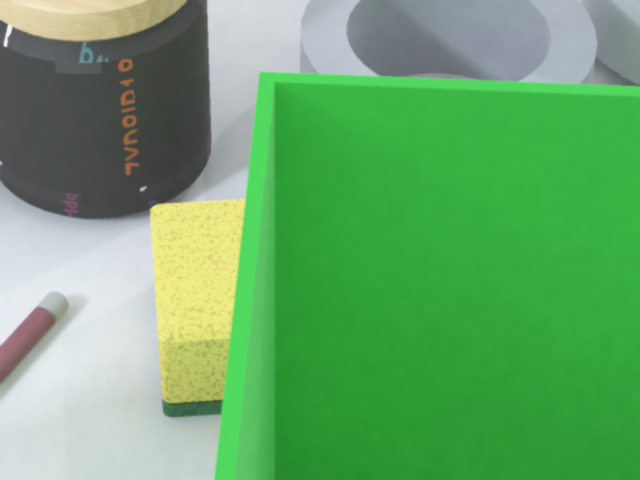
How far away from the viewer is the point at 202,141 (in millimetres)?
680

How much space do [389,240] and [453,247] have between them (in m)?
0.017

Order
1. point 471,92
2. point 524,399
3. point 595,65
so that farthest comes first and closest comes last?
point 595,65 > point 524,399 > point 471,92

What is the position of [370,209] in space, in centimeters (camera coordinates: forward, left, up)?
(48.9, -1.3, 0.8)

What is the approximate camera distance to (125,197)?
2.180 feet

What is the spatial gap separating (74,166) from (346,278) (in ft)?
0.583

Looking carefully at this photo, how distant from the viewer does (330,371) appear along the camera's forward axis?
0.531m

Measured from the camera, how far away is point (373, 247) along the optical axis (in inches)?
19.60

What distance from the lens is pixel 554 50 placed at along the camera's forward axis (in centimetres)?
67.8

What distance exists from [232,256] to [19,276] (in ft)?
0.298

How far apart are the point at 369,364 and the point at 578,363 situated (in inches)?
2.34

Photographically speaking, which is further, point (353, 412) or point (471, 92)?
point (353, 412)

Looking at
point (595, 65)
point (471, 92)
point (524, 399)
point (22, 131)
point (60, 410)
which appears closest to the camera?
point (471, 92)

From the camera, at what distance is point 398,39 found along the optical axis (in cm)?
73.0

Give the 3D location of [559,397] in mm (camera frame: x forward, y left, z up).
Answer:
(534, -69, -46)

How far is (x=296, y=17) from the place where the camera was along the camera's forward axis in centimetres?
77.3

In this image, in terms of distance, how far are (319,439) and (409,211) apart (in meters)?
0.095

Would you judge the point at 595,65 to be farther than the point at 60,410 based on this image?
Yes

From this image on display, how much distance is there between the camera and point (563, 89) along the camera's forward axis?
46.1cm

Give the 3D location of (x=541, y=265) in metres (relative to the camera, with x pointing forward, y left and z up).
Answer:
(0.500, -0.060, -0.007)

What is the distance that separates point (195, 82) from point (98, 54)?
0.153ft

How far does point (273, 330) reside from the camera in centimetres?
51.3

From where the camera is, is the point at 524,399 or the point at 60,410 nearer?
the point at 524,399
